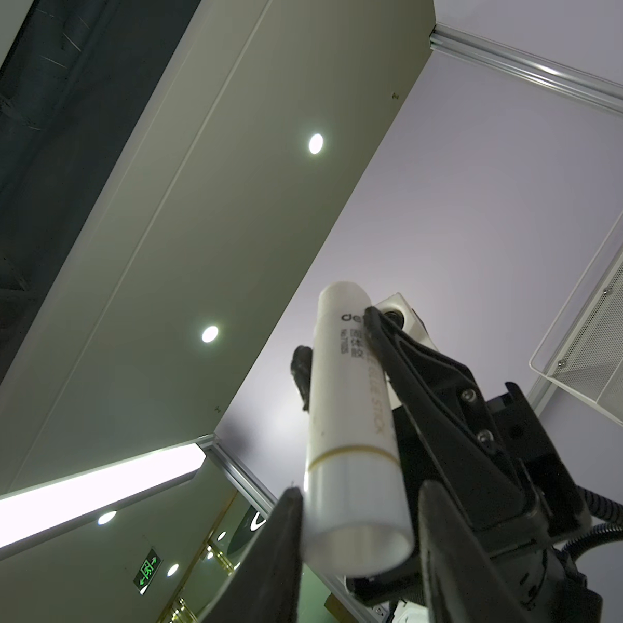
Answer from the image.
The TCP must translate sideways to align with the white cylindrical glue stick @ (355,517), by 0.001 m left.
